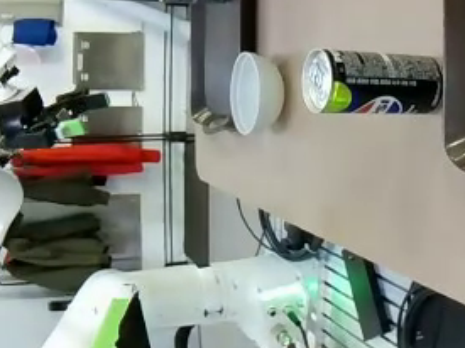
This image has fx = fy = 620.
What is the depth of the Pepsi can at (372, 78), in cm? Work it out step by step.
True size: about 5.1 cm
Opposite edges: (372, 53), (372, 114)
Size in pixels = 114 - 53 = 61 px
Depth = focal length * true size / size in pixels = 620 * 5.1 / 61 = 51.8 cm
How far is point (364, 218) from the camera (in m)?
0.667
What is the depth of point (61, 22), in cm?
359.7
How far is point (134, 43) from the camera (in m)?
3.732
